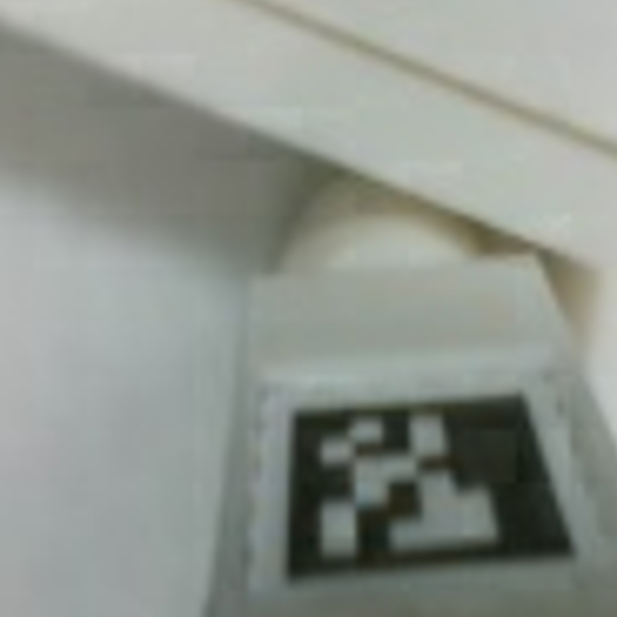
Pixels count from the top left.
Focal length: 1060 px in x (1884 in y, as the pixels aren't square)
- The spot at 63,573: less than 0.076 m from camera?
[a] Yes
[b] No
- [b] No
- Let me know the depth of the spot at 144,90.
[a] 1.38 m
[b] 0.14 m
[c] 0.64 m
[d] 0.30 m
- [b] 0.14 m
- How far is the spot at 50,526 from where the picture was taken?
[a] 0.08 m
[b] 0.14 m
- [b] 0.14 m
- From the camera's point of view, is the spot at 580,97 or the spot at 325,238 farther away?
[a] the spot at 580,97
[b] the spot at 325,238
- [b] the spot at 325,238
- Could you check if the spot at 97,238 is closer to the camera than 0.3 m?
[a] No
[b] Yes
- [b] Yes
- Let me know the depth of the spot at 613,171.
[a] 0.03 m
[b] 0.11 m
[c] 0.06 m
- [b] 0.11 m
